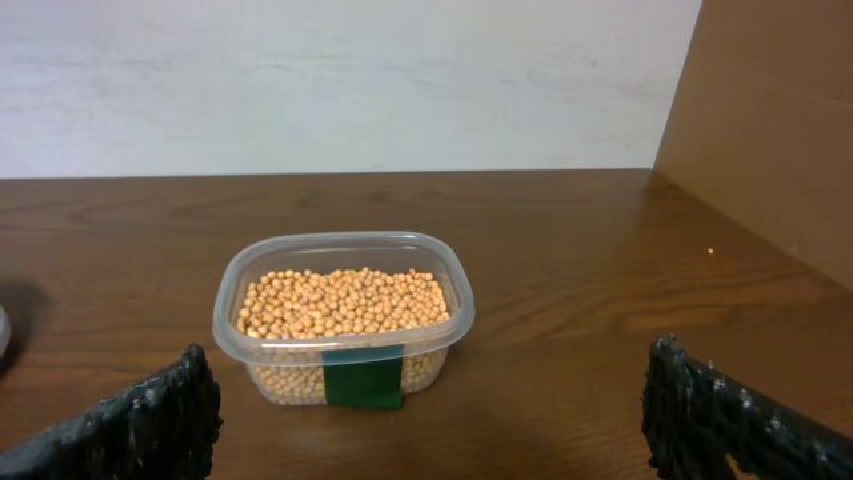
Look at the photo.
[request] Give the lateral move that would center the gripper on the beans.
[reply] Best guess: 52 mm left.
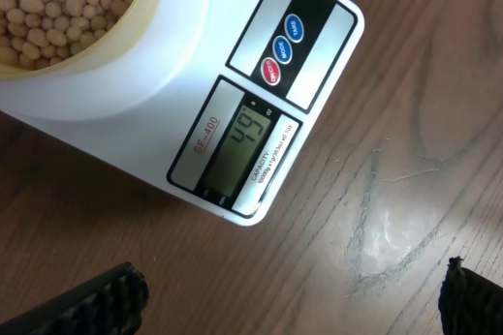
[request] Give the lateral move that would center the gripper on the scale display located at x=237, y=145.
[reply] Best guess: 34 mm left.
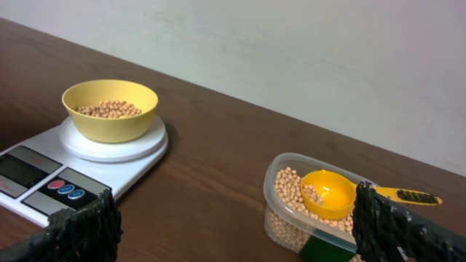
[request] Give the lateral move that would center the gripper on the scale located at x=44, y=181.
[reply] Best guess: 211 mm left.
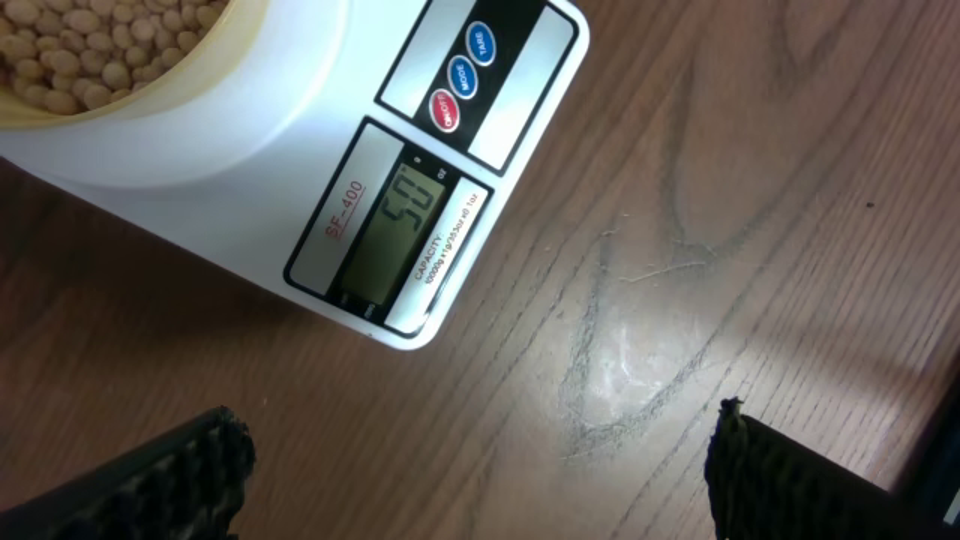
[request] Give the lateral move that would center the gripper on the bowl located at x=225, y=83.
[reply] Best guess: 81 mm left.
